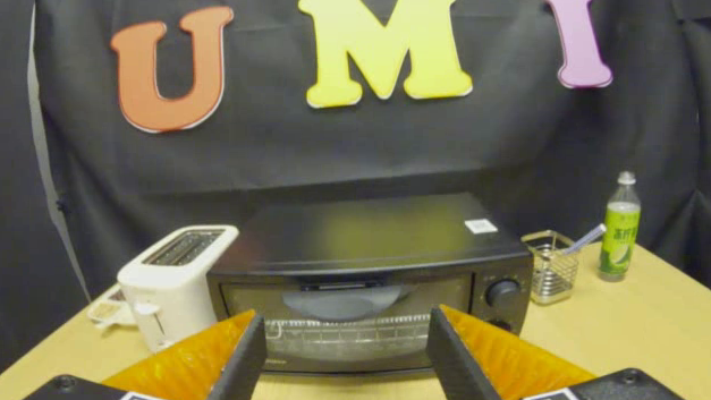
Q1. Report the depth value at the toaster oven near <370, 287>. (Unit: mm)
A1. 329 mm.

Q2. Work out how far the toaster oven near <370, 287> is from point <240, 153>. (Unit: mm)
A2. 509 mm.

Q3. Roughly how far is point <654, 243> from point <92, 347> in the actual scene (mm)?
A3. 1330 mm.

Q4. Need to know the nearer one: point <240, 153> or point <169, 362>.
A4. Point <169, 362>.

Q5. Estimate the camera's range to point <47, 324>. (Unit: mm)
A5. 607 mm.

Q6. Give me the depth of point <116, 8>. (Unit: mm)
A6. 671 mm.

